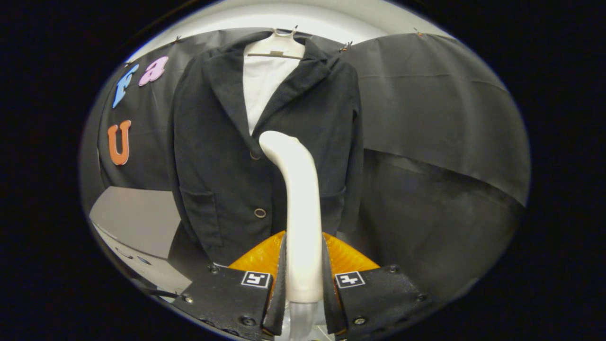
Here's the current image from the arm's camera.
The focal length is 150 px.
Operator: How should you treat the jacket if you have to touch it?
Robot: Gently, without pulling or snagging the fabric.
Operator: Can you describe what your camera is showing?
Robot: A dark jacket hangs in front of black fabric with colourful letters on the left, while a curved white object is held between the gripper's fingers.
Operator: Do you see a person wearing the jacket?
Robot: No, nobody is wearing it.
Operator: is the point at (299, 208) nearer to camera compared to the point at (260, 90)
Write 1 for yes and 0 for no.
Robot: 1
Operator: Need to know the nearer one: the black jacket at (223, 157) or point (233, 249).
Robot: black jacket at (223, 157)
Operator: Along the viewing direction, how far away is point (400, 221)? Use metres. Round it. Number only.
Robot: 0.48
